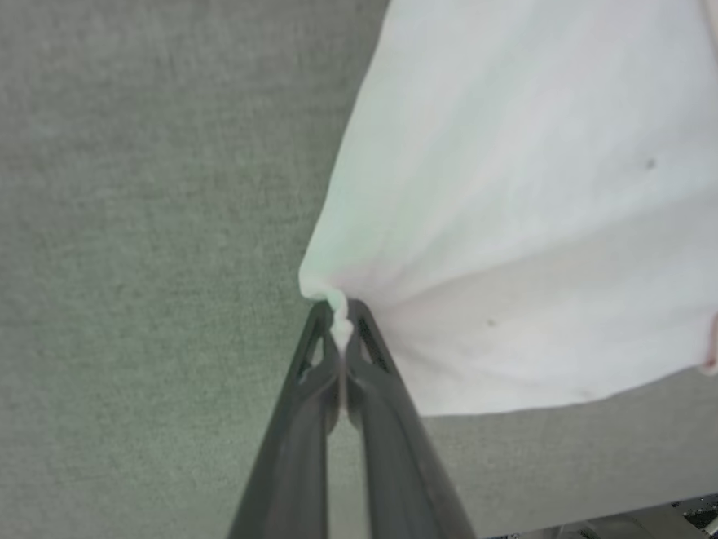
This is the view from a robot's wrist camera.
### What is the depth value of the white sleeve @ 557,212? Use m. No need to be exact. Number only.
0.10

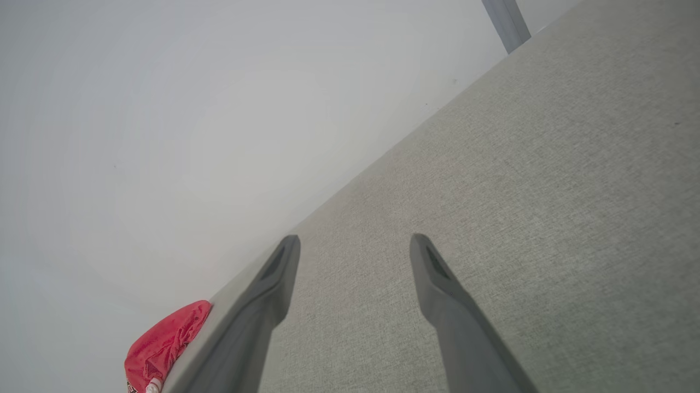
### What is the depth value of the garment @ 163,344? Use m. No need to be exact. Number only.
0.55

